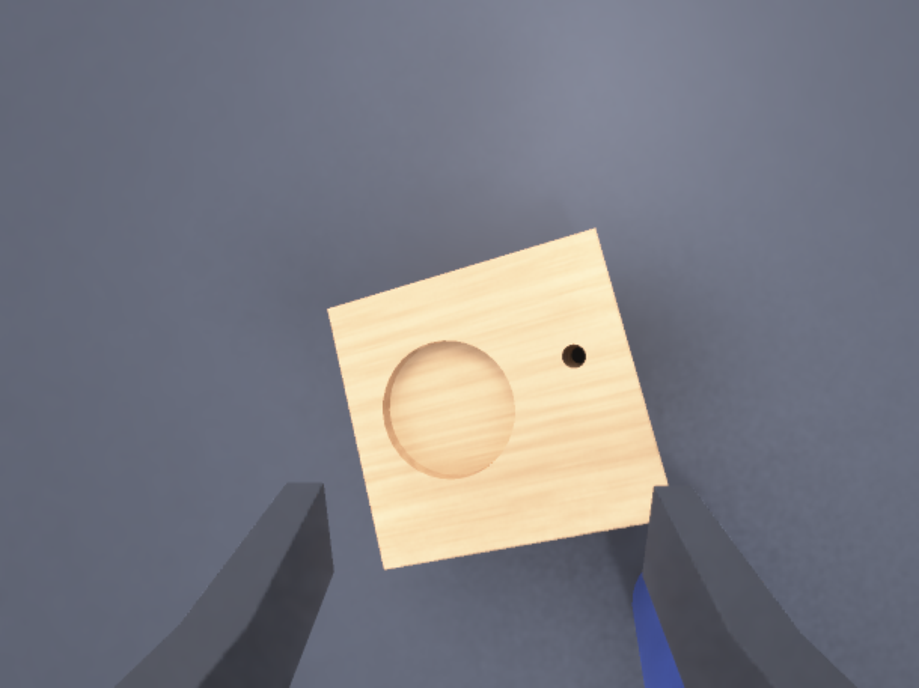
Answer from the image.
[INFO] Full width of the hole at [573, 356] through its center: 0.006 m
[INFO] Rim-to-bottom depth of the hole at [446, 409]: 0.004 m
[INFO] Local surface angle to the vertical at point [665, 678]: 0°
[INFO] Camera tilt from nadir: 15°
